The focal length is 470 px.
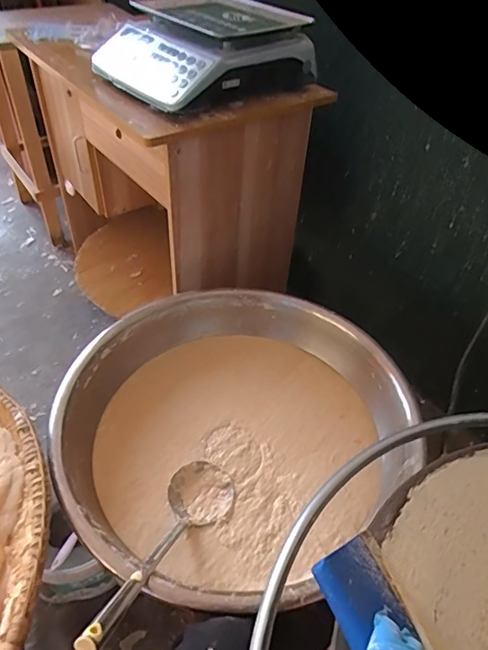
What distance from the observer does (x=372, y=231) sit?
125.0cm

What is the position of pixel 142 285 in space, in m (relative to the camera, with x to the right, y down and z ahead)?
(-0.296, -0.114, 1.361)

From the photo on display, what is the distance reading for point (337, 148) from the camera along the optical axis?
1.200m

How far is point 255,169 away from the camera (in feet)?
3.163

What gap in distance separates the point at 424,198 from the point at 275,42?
19.06 inches

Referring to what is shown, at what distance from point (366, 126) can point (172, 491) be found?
2.939ft

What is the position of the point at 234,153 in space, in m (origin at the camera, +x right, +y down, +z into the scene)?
(-0.019, -0.330, 0.907)

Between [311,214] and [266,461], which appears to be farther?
[311,214]

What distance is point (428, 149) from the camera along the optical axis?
1010mm

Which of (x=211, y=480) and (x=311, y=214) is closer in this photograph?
(x=211, y=480)

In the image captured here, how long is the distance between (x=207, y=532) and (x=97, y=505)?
18.6cm

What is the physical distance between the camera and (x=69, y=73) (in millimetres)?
956

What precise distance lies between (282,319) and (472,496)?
548 mm

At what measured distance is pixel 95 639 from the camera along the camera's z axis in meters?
0.484

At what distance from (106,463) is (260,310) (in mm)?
432

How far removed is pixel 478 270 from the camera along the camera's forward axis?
104.9 centimetres

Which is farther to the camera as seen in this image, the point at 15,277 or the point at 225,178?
the point at 15,277

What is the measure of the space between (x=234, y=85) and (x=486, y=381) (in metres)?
0.894

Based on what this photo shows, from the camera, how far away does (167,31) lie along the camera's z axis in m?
0.871

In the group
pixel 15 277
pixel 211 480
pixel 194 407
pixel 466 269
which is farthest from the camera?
pixel 15 277

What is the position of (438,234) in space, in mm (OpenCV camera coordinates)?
(453, -210, 1102)

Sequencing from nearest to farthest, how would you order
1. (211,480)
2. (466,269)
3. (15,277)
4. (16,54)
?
(211,480)
(466,269)
(16,54)
(15,277)

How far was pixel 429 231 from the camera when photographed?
3.674 feet
